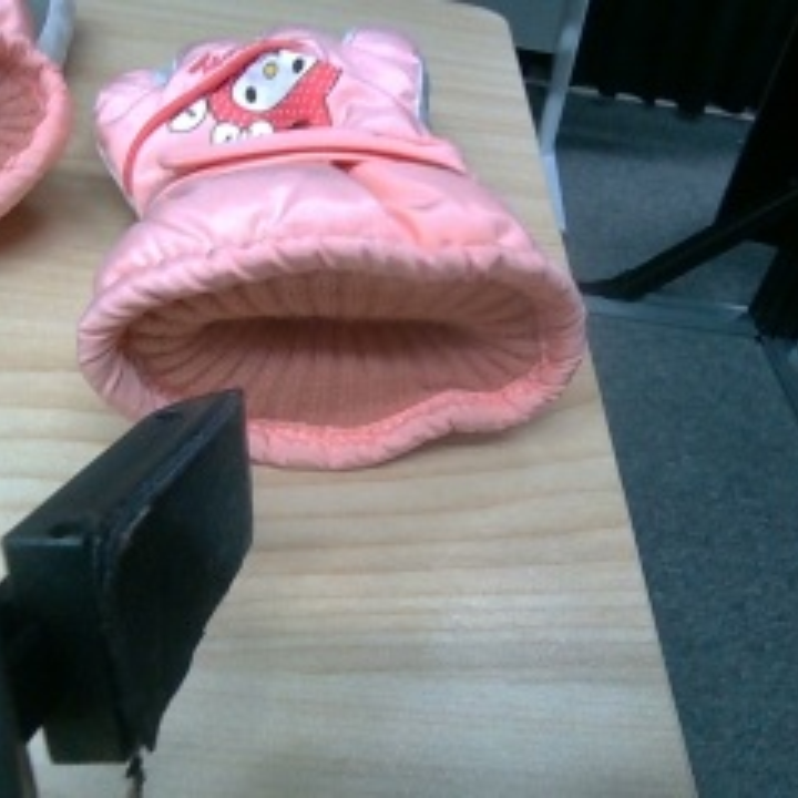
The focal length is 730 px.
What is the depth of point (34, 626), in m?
0.062
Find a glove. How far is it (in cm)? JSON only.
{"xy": [327, 277], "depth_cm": 12.6}
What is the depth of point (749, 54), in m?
2.040
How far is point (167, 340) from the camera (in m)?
0.138
